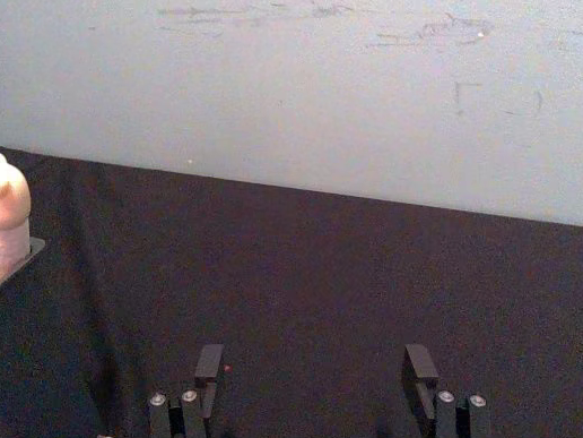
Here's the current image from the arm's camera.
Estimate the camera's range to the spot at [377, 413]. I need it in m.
0.241
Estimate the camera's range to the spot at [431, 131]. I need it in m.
0.386
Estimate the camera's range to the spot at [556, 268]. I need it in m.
0.339
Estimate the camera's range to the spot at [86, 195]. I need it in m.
0.431
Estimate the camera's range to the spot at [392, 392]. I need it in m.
0.252
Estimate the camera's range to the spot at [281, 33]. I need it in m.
0.373
